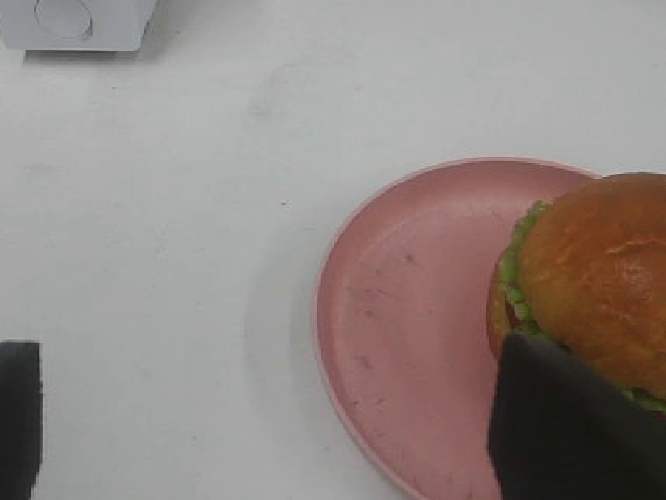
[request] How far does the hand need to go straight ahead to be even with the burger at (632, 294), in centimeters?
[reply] 16
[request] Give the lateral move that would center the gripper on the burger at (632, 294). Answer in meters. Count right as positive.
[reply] +0.14
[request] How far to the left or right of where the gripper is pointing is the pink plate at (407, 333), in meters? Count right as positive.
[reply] +0.08
